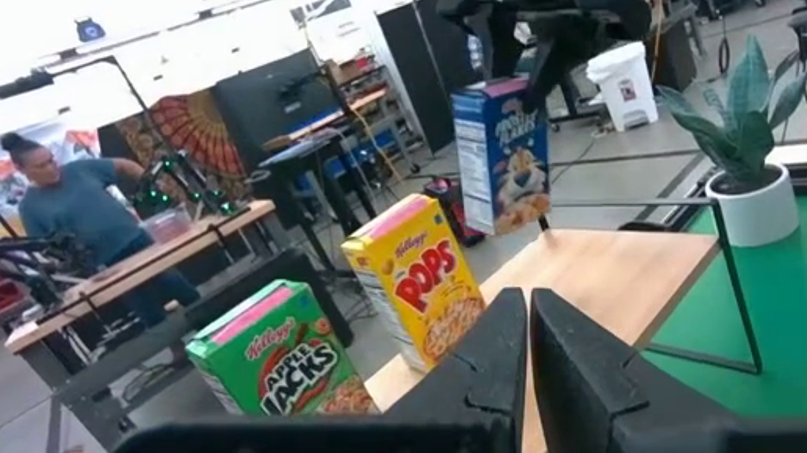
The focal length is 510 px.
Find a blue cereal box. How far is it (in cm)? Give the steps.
Position in the image: (499, 130)
Edges: (495, 81), (512, 231)
Span in pixels = sqrt((512 - 495)**2 + (231 - 81)**2) = 151 px
Physical span ~ 13.1 cm
Depth = focal length * physical span / span in pixels = 510 * 13.1 / 151 = 44.2 cm
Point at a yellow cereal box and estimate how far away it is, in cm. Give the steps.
Position in the image: (405, 254)
Edges: (373, 306), (463, 259)
Span in pixels = sqrt((463 - 373)**2 + (306 - 259)**2) = 102 px
Physical span ~ 8.0 cm
Depth = focal length * physical span / span in pixels = 510 * 8.0 / 102 = 40.0 cm
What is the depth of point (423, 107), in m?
5.868
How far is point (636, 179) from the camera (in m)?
3.335
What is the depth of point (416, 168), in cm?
558.5
